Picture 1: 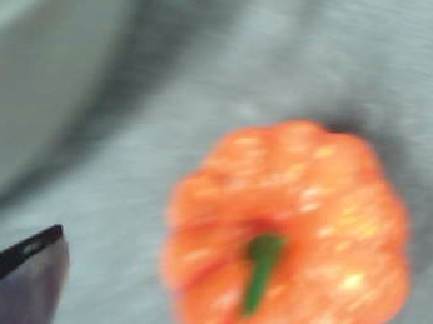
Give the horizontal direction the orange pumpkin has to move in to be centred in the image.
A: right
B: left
B
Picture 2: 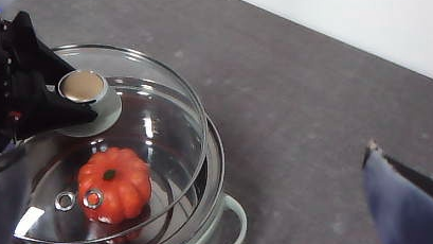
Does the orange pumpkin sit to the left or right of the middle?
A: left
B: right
A
